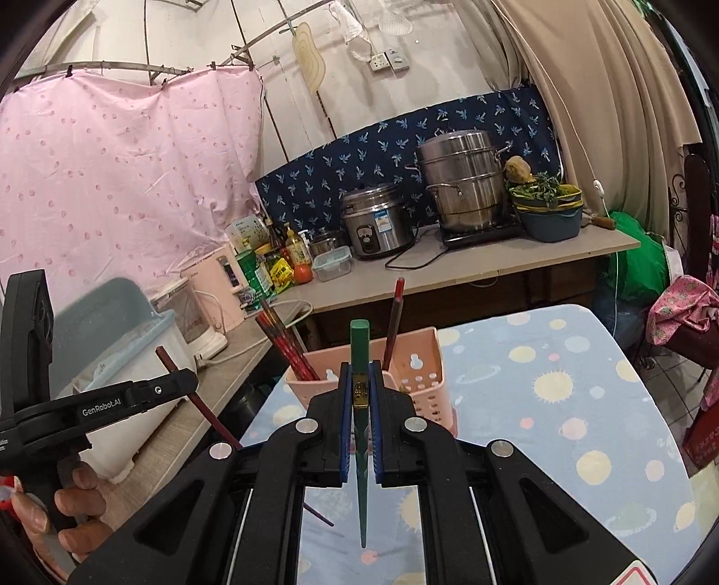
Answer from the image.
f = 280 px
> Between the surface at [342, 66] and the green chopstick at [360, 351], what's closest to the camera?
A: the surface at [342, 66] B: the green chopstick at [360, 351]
B
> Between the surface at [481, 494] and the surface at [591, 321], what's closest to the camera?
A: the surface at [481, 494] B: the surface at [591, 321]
A
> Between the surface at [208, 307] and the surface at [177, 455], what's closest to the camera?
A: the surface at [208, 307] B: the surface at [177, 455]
B
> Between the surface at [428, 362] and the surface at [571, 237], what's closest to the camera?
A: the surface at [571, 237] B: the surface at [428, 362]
B
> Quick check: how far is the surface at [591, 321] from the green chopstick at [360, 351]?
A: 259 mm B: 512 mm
B
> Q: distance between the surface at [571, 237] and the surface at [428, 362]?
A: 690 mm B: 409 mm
A
